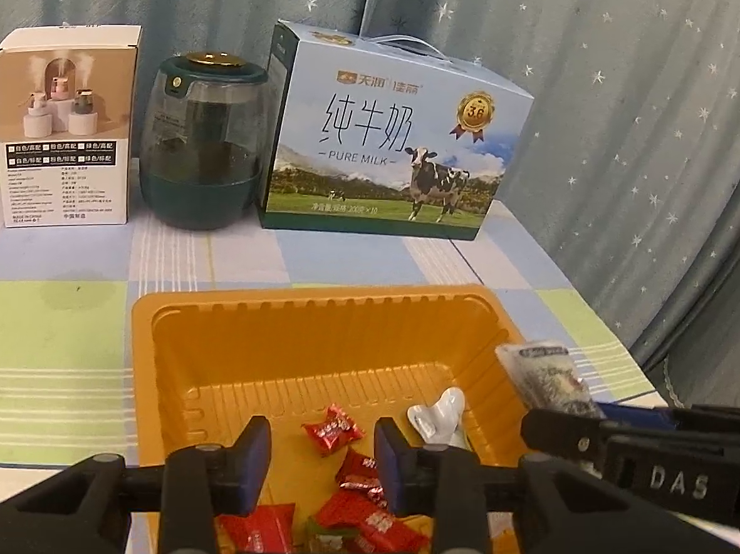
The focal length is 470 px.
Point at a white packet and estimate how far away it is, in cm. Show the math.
Position in the image: (442, 412)
Edges: (407, 417), (462, 417)
Size in the image = 462 - 407 = 55 px
Actual size ~ 4.0 cm
Distance from the camera = focal length * actual size / size in the image = 470 * 4.0 / 55 = 34.2 cm
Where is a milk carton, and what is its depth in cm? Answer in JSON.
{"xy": [395, 137], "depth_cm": 44.7}
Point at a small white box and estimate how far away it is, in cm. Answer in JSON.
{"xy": [69, 124], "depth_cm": 34.7}
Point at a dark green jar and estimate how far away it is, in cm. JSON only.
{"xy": [203, 143], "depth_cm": 38.7}
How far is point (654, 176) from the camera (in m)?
0.861
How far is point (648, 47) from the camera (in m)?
0.638
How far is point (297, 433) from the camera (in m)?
0.306
